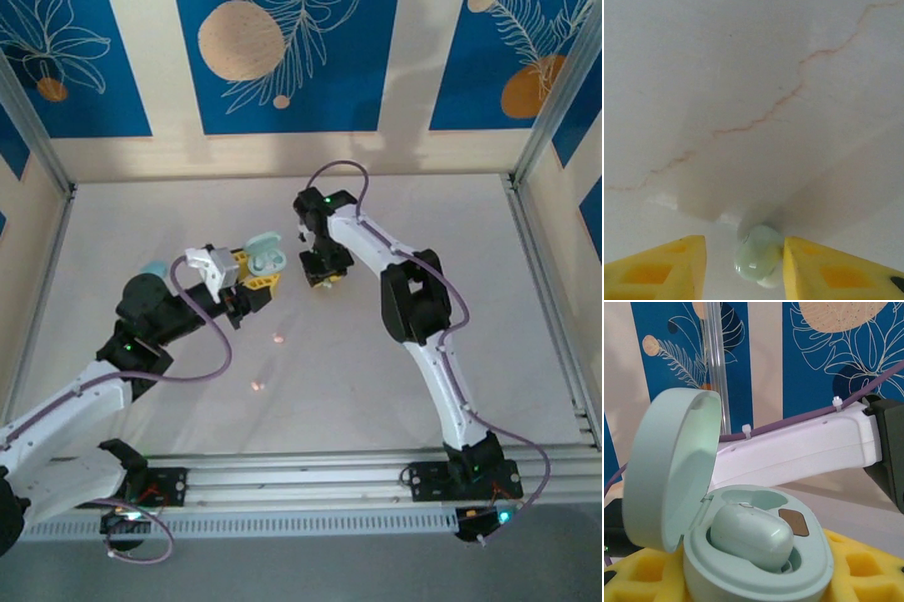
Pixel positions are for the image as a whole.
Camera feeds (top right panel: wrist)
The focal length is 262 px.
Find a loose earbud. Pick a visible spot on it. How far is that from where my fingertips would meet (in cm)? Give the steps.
Where the fingertips would meet: pixel (744, 248), depth ≈ 9.4 cm
Loose earbud: pixel (759, 257), depth ≈ 9.0 cm
Ahead = object depth - fingertip depth = 9.0 - 9.4 = -0.4 cm
Right of the fingertips ≈ 0.5 cm
Down from the fingertips ≈ 0.2 cm
Distance = √(ahead² + right² + down²) = √((-0.4)² + 0.5² + 0.2²) = 0.7 cm
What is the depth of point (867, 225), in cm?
9.9
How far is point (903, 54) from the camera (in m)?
0.075
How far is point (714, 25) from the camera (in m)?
0.075
